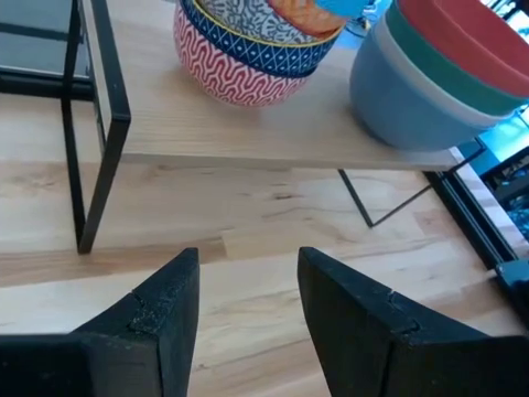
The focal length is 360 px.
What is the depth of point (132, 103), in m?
0.26
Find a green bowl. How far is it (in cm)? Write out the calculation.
Pixel: (492, 100)
Endpoints: (387, 21), (510, 111)
Apparent span = √((510 − 387)² + (111 − 21)²) = 152 px
Physical span ≈ 13.0 cm
Distance from the camera = focal length × physical span / apparent span = 360 × 13.0 / 152 = 30.8 cm
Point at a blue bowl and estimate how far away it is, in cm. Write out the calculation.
Pixel: (403, 120)
Endpoints: (353, 65), (448, 147)
Apparent span = √((448 − 353)² + (147 − 65)²) = 125 px
Physical span ≈ 12.5 cm
Distance from the camera = focal length × physical span / apparent span = 360 × 12.5 / 125 = 36.0 cm
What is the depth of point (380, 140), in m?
0.38
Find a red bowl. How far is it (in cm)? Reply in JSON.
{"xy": [501, 70], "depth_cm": 26.7}
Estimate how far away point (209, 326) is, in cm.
35.0
